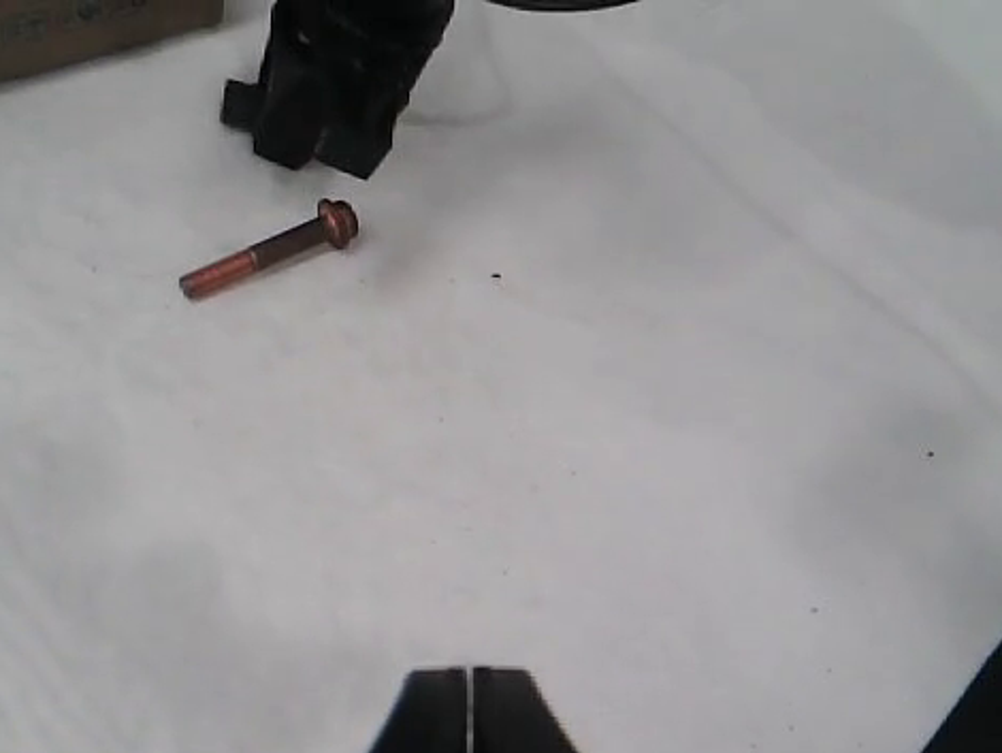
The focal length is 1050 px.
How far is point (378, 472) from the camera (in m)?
0.401
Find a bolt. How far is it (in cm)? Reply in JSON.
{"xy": [273, 248], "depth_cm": 42.2}
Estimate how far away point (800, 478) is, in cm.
44.7
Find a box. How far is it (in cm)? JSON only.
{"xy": [9, 43], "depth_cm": 42.1}
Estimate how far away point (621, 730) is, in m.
0.378
